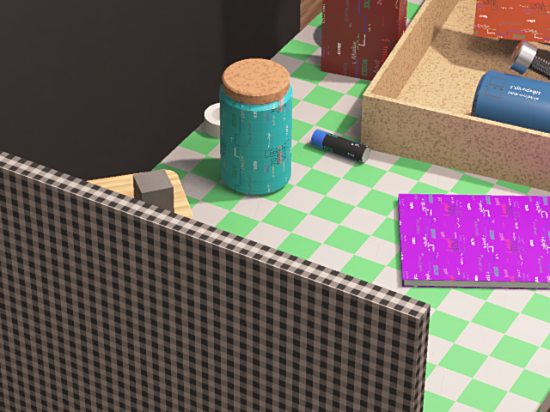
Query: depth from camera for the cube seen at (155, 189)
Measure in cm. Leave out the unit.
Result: 197
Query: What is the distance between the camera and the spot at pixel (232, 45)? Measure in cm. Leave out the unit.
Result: 299
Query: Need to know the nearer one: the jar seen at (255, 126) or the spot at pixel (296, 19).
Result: jar seen at (255, 126)
